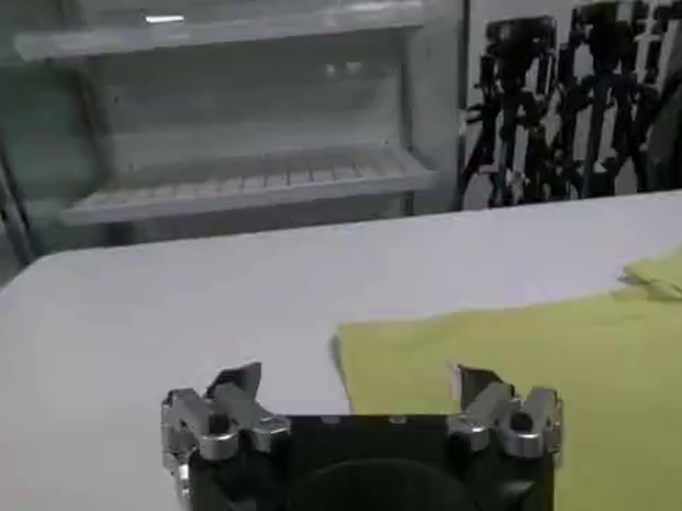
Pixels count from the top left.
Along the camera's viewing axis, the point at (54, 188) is 106.3 centimetres out.
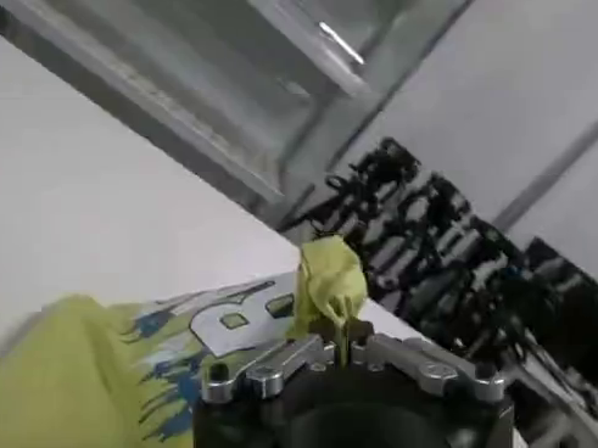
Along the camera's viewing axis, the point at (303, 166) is 113.4 centimetres out.
